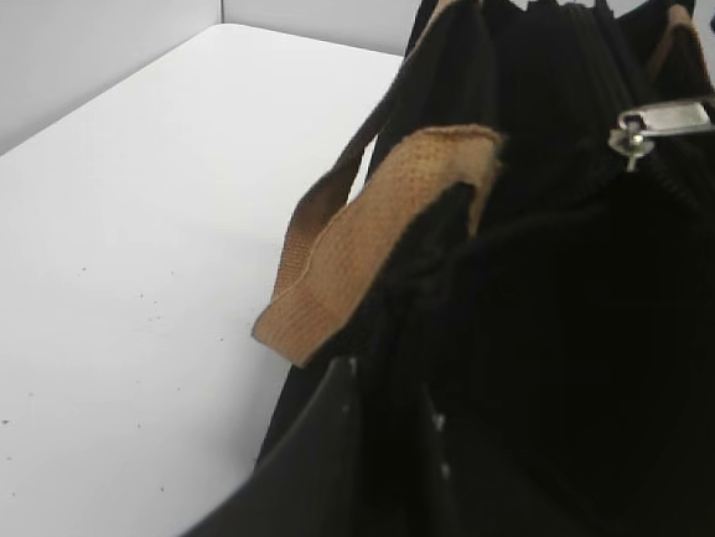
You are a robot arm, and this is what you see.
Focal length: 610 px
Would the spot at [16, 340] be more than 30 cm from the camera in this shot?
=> no
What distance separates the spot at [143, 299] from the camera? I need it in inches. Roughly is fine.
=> 11 in
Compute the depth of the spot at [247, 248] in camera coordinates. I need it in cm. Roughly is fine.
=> 32 cm
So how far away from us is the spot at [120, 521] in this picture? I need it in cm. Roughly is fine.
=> 20 cm
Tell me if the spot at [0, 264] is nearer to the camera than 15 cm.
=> no
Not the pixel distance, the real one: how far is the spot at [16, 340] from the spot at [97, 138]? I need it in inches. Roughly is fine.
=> 7 in
